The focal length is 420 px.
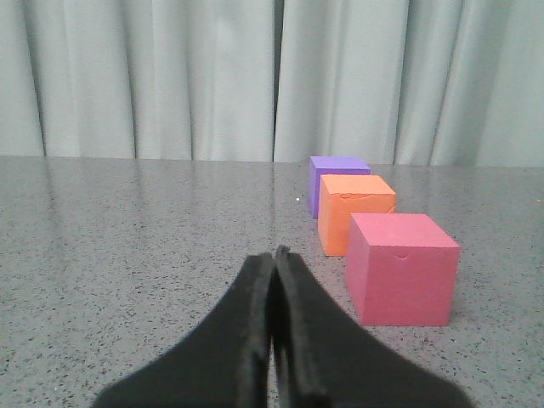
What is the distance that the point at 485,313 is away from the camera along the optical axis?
305 mm

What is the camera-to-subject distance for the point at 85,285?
332mm

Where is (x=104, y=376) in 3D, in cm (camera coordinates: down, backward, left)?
(10.8, -23.8, 9.5)

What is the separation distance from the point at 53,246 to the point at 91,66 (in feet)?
1.223

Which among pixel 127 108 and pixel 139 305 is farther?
pixel 127 108

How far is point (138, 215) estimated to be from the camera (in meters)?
0.476

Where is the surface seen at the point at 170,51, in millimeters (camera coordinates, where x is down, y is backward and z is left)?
(-213, -666, 163)

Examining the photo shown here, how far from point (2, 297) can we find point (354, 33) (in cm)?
59.1

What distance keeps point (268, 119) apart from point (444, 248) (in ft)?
1.558

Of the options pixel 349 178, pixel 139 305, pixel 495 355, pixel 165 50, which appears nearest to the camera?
pixel 495 355

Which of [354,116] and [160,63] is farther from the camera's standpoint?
[354,116]

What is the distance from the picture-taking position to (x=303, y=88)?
0.701m

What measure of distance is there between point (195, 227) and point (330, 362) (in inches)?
15.45

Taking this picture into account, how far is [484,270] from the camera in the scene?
1.203 ft

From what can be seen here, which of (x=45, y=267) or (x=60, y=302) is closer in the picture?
(x=60, y=302)

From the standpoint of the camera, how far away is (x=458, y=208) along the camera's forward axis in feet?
1.712

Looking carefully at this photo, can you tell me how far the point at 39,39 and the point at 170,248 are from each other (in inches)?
19.09

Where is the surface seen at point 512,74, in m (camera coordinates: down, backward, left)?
(-0.186, -0.706, -0.403)

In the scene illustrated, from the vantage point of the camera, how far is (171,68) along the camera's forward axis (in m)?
0.675

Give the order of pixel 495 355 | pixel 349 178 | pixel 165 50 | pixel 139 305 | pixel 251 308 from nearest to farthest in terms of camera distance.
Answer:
pixel 251 308 → pixel 495 355 → pixel 139 305 → pixel 349 178 → pixel 165 50

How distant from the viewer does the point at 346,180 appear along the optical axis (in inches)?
16.03

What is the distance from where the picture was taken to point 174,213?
0.484 meters

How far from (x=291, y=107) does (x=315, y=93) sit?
0.051m
